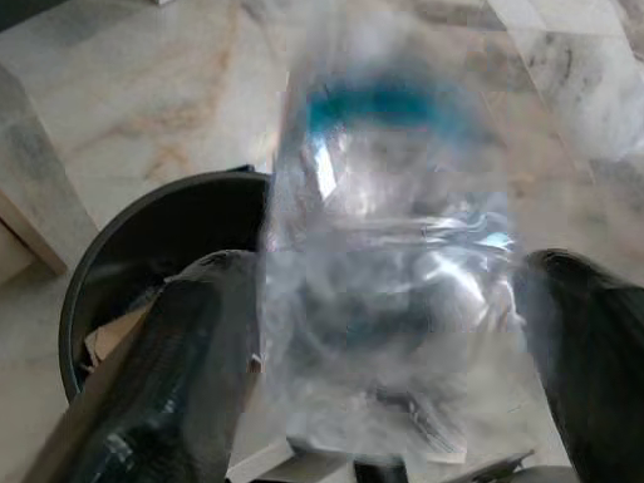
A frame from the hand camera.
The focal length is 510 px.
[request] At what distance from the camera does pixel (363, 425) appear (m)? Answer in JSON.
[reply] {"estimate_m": 0.109}
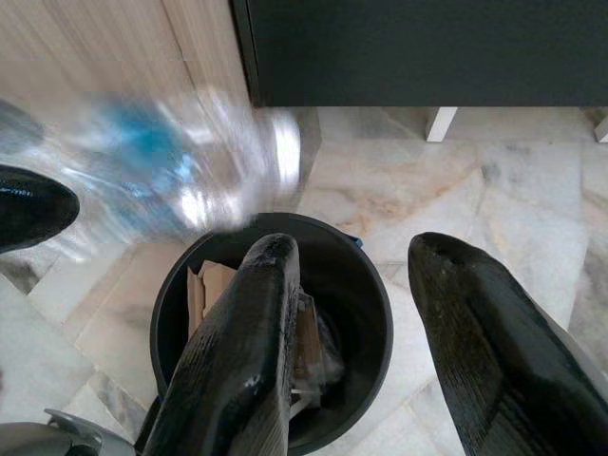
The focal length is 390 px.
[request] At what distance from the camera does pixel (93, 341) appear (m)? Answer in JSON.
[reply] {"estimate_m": 0.726}
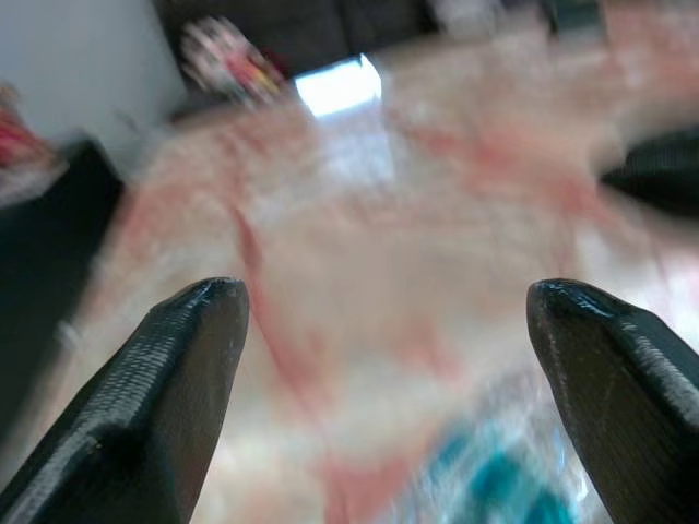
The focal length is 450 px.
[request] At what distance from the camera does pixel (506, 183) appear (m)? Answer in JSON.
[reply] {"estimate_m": 0.366}
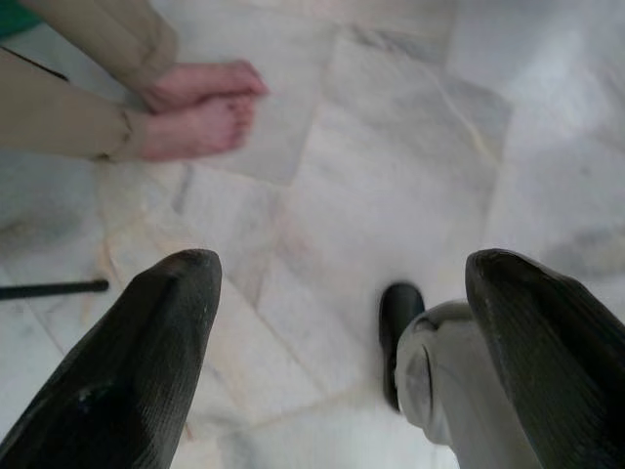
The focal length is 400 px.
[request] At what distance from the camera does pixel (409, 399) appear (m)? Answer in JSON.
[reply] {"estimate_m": 0.297}
